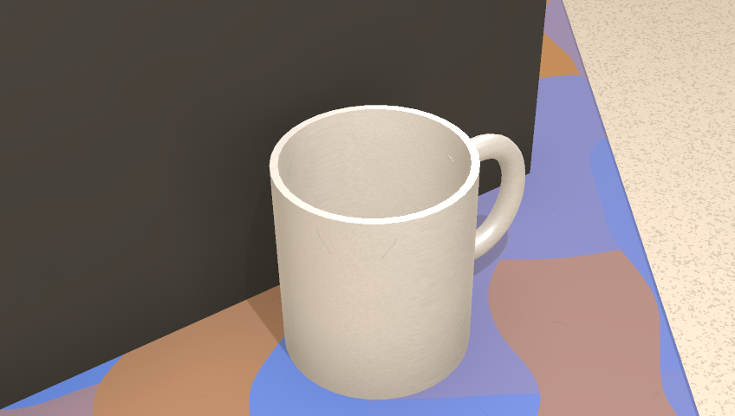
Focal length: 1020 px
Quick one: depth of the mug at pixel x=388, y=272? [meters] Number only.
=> 0.355
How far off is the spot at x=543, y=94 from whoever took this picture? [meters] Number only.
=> 0.574
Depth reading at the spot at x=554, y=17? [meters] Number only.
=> 0.649
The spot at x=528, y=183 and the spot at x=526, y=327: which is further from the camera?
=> spot at x=528, y=183
